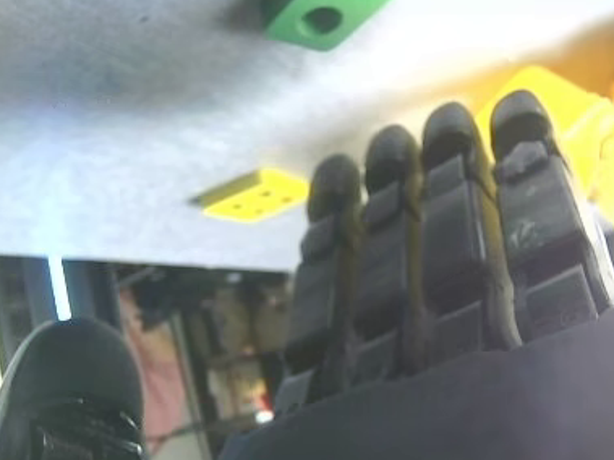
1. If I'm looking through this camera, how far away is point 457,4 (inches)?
about 6.6 in
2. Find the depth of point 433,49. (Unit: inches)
about 7.4 in
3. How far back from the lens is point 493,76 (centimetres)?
about 21.4 cm
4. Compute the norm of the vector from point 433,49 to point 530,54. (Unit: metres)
about 0.045 m
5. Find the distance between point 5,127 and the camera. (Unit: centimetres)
about 17.4 cm
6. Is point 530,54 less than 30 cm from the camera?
yes
